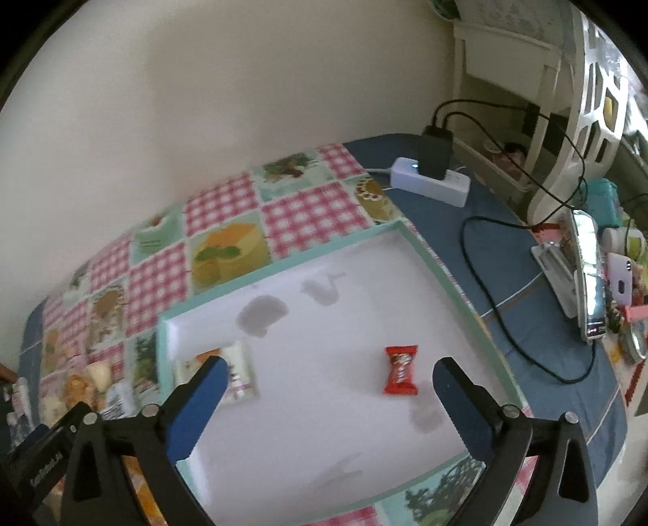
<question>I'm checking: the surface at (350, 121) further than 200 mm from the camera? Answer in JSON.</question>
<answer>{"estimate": true}</answer>
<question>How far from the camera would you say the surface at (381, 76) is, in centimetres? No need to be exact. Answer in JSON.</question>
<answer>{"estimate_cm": 32}</answer>
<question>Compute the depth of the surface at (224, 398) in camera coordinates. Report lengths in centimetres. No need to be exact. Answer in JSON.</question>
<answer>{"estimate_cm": 19}</answer>
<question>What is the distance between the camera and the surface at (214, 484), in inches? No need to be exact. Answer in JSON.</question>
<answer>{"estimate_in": 6}</answer>
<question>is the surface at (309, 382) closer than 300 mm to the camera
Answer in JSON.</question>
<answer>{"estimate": true}</answer>
